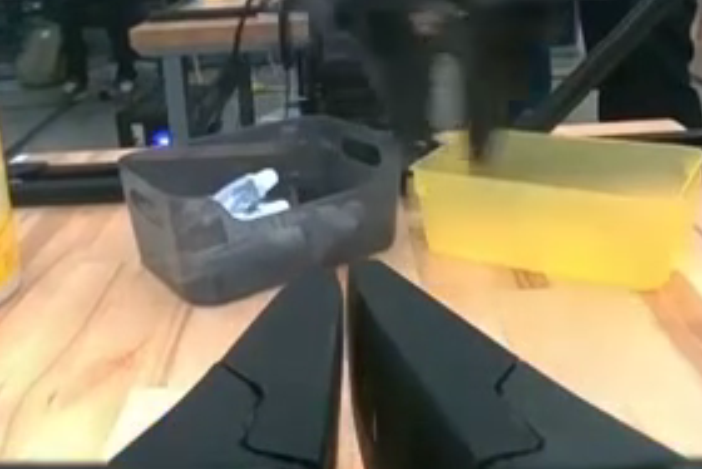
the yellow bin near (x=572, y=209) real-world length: 187 mm
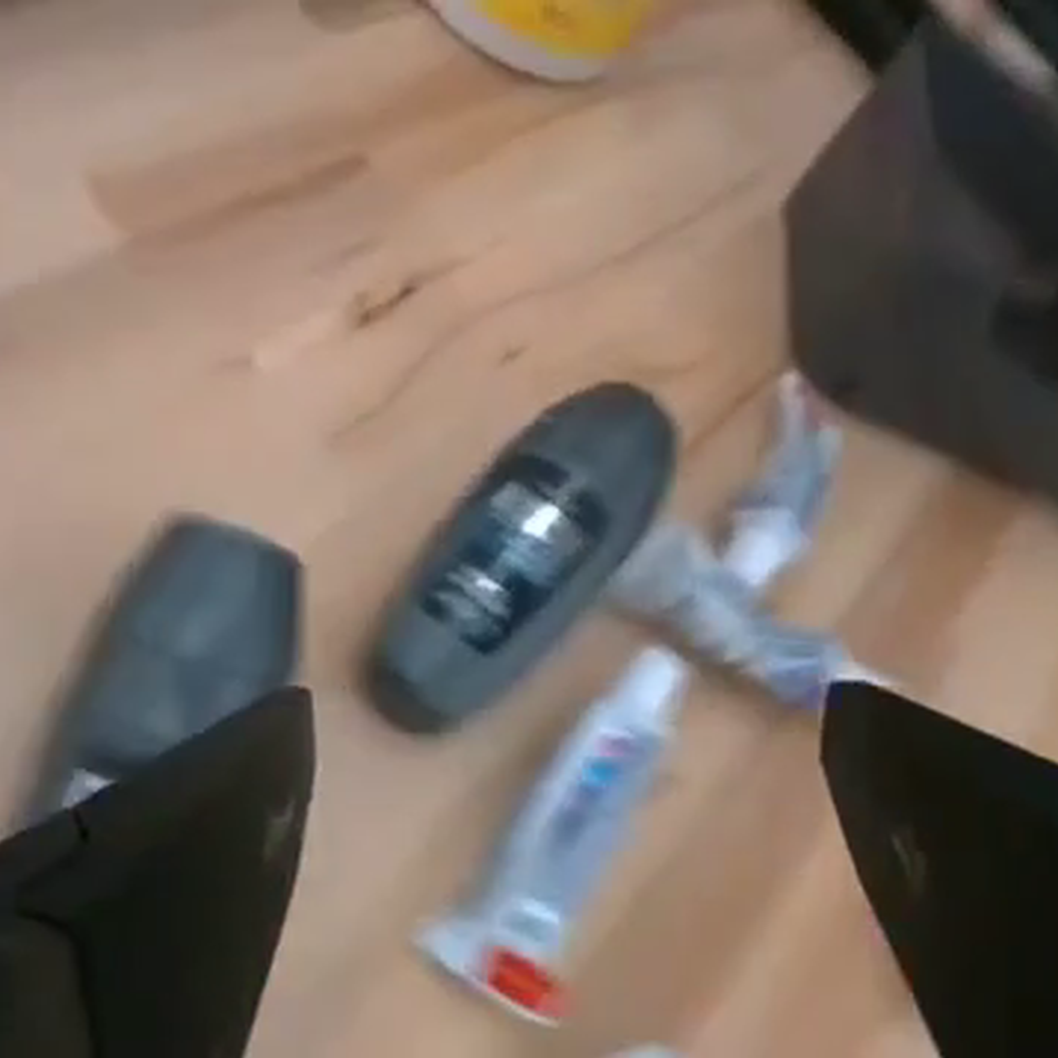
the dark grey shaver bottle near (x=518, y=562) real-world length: 113 mm
